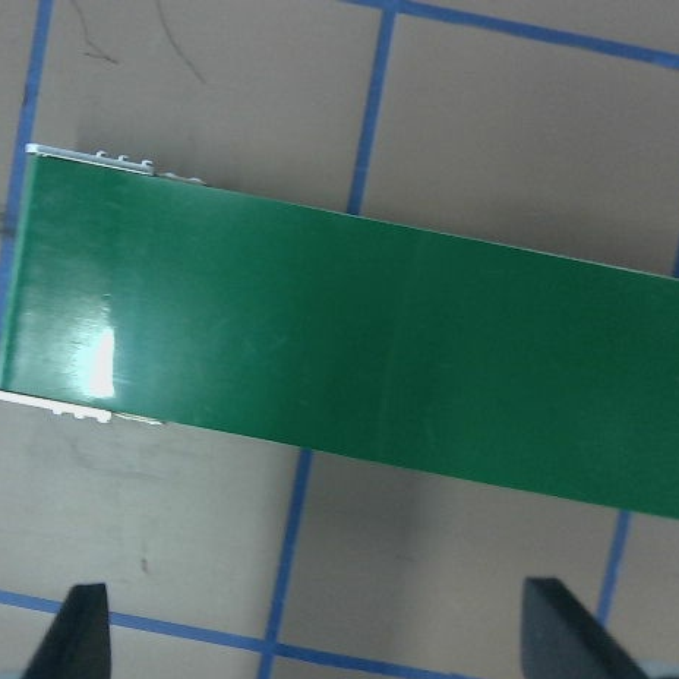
[request] move needed by the fingertips to reach the green conveyor belt at (173, 300), gripper frame
(in millimeters)
[reply] Left 65 mm, up 62 mm and forward 272 mm
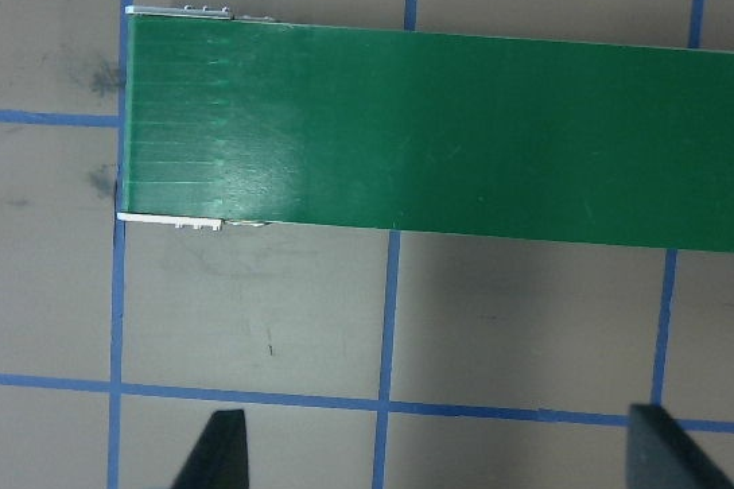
[request] move needed by the fingertips to reach the green conveyor belt at (582, 142), gripper frame
(in millimeters)
[reply] Right 136 mm, up 66 mm and forward 313 mm
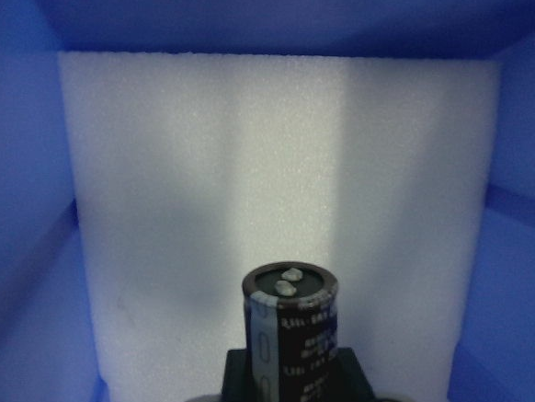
[request] move needed by the fingertips to reach the capacitor at (289, 295), gripper frame
(in millimeters)
[reply] Left 2 mm, up 36 mm and back 21 mm
